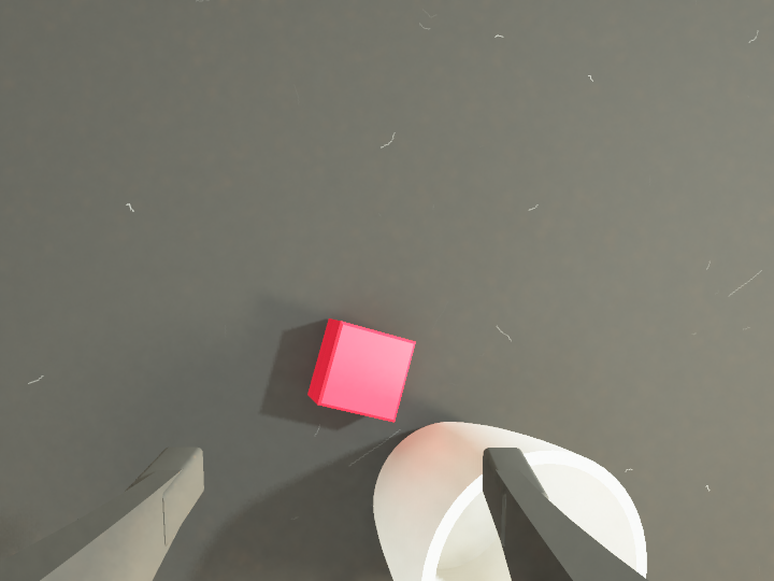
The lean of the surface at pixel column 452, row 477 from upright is 2 deg.
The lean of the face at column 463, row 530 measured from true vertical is 90 deg.
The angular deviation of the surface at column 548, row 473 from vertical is 5 deg.
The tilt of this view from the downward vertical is 17 deg.
